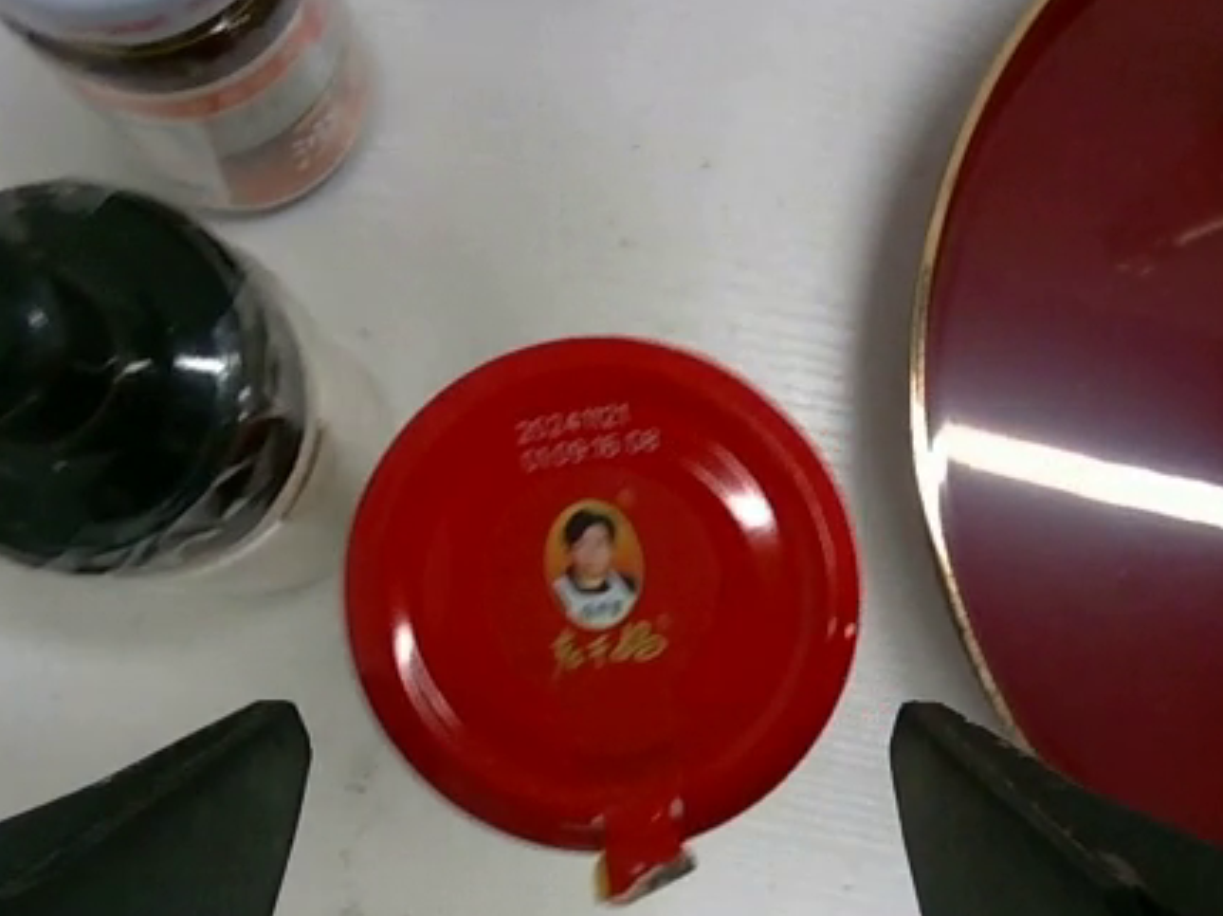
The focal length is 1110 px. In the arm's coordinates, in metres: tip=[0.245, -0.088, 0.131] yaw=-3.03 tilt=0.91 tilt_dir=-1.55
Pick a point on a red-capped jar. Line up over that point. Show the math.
Red-capped jar: at (595, 584)
Where the gripper would land: (558, 687)
Offset right in the image ≈ -0.001 m
Offset up in the image ≈ 0.018 m
Image right, in the arm's axes = (cos(yaw), sin(yaw)) = (cos(-3.03), sin(-3.03)) = (-0.994, -0.111)
Image up, in the arm's axes = (-sin(yaw), cos(yaw)) = (0.111, -0.994)
Move = offset right × image right + offset up × image up = -0.001 × (-0.994, -0.111) + 0.018 × (0.111, -0.994) = (0.003, -0.018) m
Target = tip + move = (0.245, -0.088) + (0.003, -0.018) = (0.248, -0.106) m
Distance to move = √(0.003² + (-0.018)²) = 0.018 m
Lined up already (within 0.02 m)? 0.018 < 0.02, so yes
